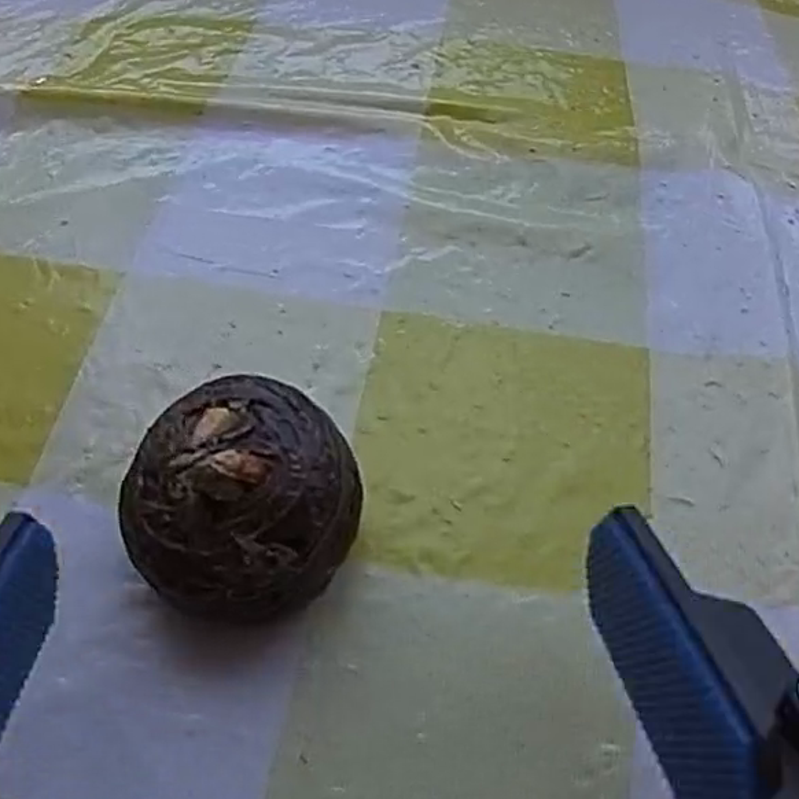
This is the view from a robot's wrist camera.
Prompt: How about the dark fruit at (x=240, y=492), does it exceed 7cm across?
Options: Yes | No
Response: No

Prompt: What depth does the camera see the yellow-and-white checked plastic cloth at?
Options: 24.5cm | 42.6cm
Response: 24.5cm

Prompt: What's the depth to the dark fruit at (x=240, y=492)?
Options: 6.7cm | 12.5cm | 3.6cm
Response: 12.5cm

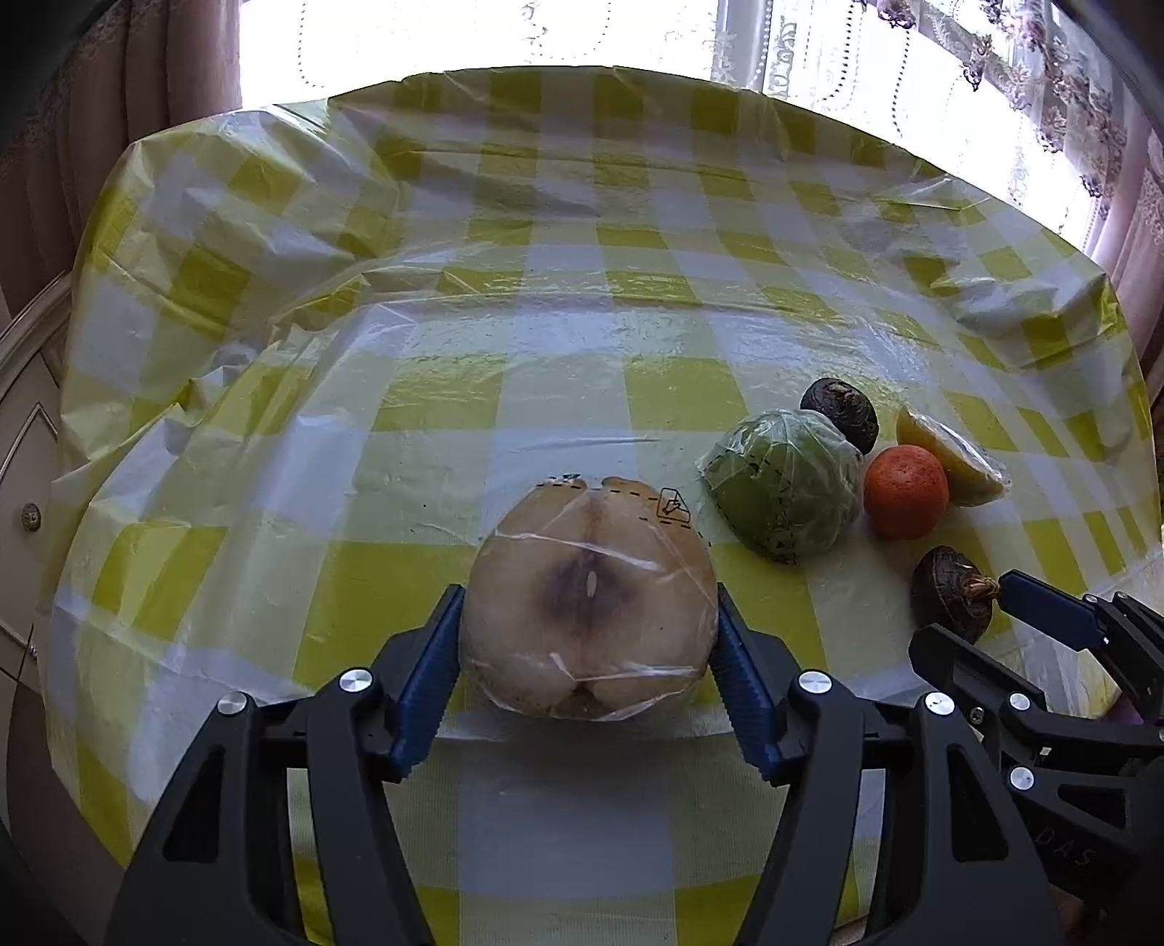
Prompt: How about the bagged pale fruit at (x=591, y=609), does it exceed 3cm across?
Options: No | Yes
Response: Yes

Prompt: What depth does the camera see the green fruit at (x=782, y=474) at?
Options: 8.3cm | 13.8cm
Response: 13.8cm

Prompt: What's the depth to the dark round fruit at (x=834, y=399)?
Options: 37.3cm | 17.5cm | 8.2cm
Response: 17.5cm

